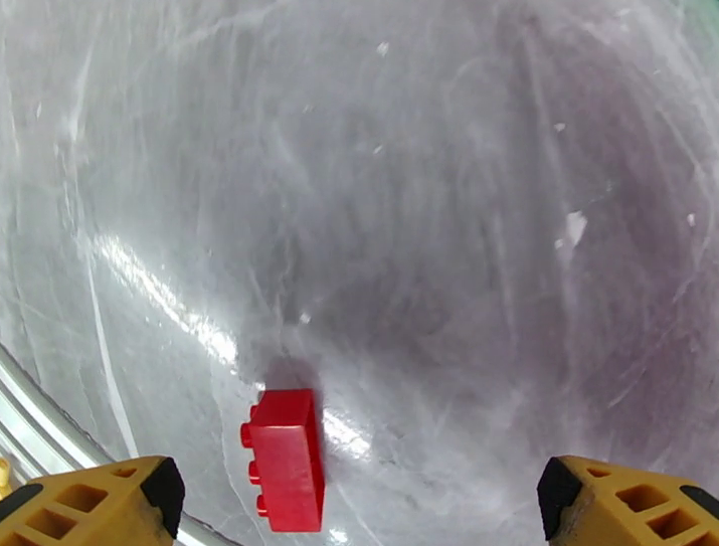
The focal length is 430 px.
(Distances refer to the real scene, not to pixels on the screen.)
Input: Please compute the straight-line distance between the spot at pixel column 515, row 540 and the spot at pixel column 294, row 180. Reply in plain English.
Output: Estimated: 20.1 cm.
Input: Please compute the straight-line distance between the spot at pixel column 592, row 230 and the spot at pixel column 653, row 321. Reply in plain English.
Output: Estimated: 5.8 cm.
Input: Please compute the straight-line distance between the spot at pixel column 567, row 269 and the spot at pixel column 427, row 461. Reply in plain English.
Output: Estimated: 9.8 cm.
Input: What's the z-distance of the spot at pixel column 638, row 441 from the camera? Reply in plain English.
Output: It's roughly 16.7 cm from the lens.
